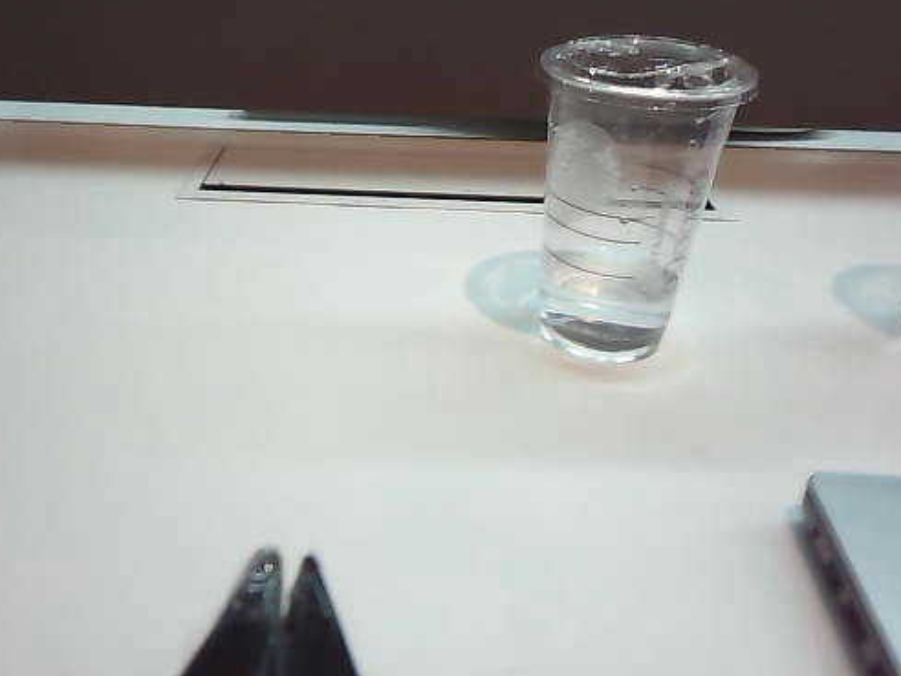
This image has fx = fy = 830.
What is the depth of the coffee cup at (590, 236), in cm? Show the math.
Actual span ~ 16.2 cm
Edge pixels: (553, 345), (660, 37)
Apparent span = sqrt((660 - 553)**2 + (345 - 37)**2) = 326 px
Depth = focal length * actual span / apparent span = 830 * 16.2 / 326 = 41.2 cm
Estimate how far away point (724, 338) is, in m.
0.459
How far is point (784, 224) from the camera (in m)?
0.598
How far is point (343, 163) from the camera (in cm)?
68.6
